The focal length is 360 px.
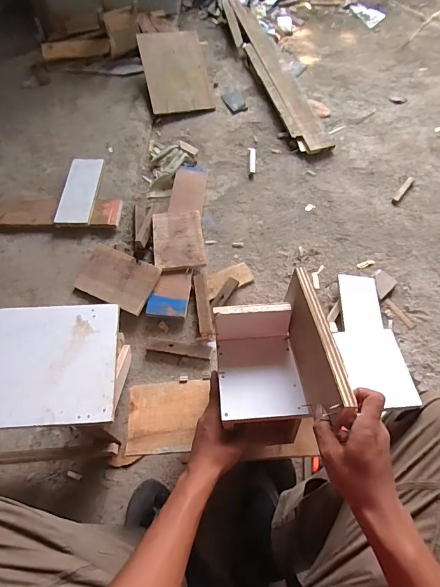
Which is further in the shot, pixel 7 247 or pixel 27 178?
pixel 27 178

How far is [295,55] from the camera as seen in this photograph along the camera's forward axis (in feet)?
5.003

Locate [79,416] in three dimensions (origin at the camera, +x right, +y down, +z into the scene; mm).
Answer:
(-237, 206, 612)

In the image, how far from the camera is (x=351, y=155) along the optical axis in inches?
49.70

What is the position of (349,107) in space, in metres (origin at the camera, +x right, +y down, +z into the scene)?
(0.491, -0.704, 1.383)

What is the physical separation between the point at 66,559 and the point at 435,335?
935mm

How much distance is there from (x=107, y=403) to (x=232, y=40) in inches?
63.54

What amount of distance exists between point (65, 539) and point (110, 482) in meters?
0.341

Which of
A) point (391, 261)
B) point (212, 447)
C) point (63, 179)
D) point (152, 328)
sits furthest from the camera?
point (63, 179)

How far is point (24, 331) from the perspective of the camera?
26.89 inches

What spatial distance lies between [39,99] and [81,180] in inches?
20.16

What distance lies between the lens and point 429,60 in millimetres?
1484

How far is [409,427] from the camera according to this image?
53.4 cm

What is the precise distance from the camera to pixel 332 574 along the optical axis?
18.57 inches

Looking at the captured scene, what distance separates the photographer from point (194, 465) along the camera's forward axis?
0.507m

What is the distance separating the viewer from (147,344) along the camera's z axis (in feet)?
3.117

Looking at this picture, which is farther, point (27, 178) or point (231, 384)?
point (27, 178)

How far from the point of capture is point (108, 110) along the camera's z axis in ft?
4.448

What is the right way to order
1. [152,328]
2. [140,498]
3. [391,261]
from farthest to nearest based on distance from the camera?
[391,261], [152,328], [140,498]

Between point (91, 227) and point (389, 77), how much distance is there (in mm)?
1308

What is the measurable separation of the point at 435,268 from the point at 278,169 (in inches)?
22.81

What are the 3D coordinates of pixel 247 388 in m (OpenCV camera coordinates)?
(0.042, 0.145, 0.555)

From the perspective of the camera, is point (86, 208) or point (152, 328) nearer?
point (152, 328)
